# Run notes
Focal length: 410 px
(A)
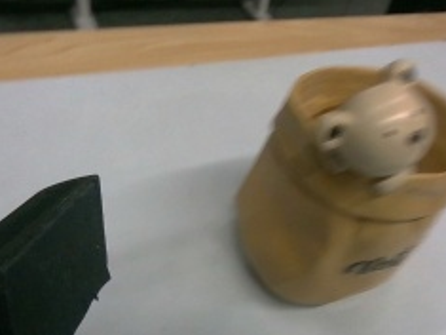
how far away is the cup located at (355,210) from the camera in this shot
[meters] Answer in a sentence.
From where the picture was taken, the cup located at (355,210) is about 0.134 metres away.

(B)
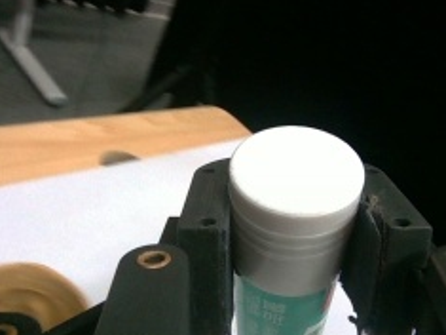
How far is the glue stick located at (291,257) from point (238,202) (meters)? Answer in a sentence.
The straight-line distance between the glue stick located at (291,257) and point (238,202) is 0.016 metres.

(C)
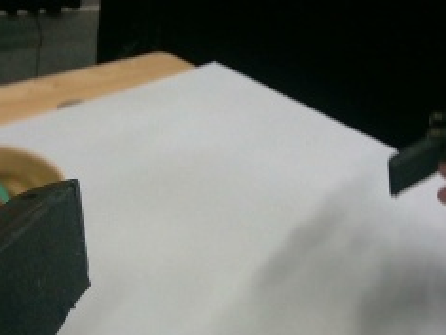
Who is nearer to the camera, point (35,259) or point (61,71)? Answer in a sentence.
Of point (35,259) and point (61,71), the one in front from the camera's view is point (35,259).

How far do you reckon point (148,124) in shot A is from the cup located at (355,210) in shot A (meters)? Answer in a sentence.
The estimated distance from the cup located at (355,210) in shot A to point (148,124) in shot A is 0.148 metres.

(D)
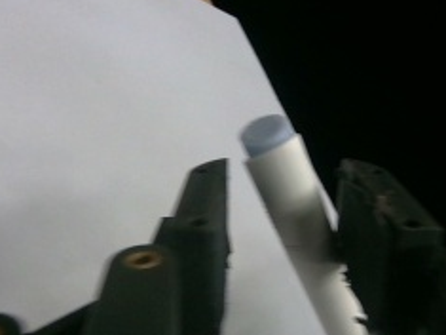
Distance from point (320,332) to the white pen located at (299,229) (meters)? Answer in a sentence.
The Euclidean distance from the white pen located at (299,229) to point (320,332) measures 0.275 metres.

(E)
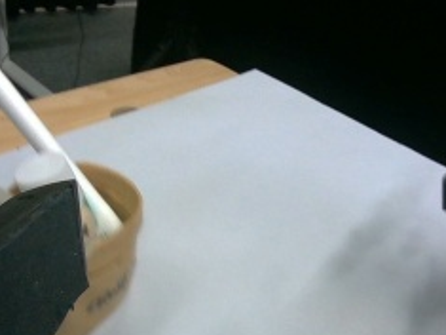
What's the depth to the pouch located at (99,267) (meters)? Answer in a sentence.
In camera coordinates, the pouch located at (99,267) has a depth of 0.217 metres.

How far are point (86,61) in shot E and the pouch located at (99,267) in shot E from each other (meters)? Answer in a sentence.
The direct distance between point (86,61) in shot E and the pouch located at (99,267) in shot E works out to 1.879 metres.

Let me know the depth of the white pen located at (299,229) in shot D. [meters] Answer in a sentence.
The depth of the white pen located at (299,229) in shot D is 0.092 metres.

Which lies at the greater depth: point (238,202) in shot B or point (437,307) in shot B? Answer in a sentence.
When point (238,202) in shot B and point (437,307) in shot B are compared by camera distance, the farther is point (238,202) in shot B.

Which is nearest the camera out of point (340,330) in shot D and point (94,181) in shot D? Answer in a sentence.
In the depth comparison of point (340,330) in shot D and point (94,181) in shot D, the closer one is point (340,330) in shot D.

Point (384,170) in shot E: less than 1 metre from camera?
yep

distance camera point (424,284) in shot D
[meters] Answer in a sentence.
Along the camera's viewing axis, point (424,284) in shot D is 0.072 metres out.

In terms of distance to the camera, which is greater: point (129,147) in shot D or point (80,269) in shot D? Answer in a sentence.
From the camera's viewpoint, the farther of point (129,147) in shot D and point (80,269) in shot D is point (129,147) in shot D.

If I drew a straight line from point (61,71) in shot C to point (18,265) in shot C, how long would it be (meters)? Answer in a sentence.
Measured in 3D, the distance from point (61,71) in shot C to point (18,265) in shot C is 1.968 metres.

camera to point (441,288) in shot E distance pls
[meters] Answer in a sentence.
In camera coordinates, point (441,288) in shot E has a depth of 0.354 metres.

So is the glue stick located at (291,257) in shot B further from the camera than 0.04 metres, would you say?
yep

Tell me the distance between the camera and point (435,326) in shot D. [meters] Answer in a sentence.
Looking through the camera, point (435,326) in shot D is about 0.068 metres away.

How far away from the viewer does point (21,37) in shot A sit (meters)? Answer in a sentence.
Looking through the camera, point (21,37) in shot A is about 0.334 metres away.

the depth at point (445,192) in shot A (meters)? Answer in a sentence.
By my estimate, point (445,192) in shot A is 0.137 metres from the camera.

